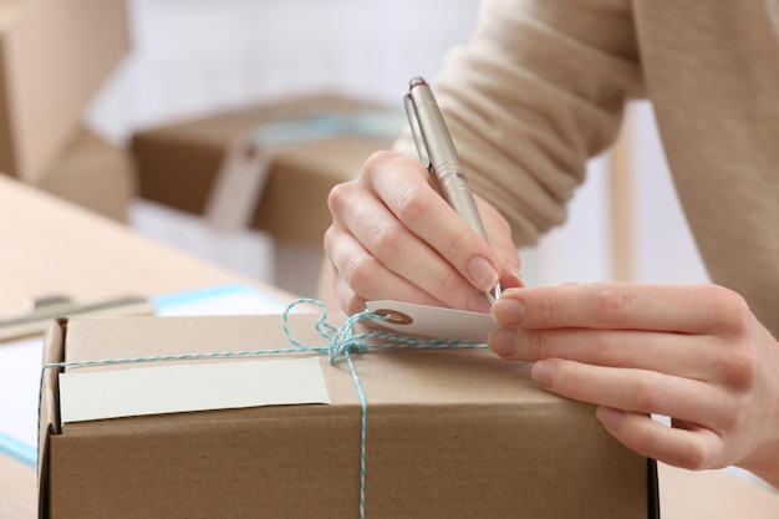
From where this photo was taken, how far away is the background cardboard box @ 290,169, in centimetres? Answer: Around 172.4cm.
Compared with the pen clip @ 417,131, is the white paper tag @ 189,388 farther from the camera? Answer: No.
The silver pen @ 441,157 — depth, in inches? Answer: About 34.4in from the camera.
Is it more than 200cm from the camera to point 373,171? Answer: No.
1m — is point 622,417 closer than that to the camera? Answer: Yes.
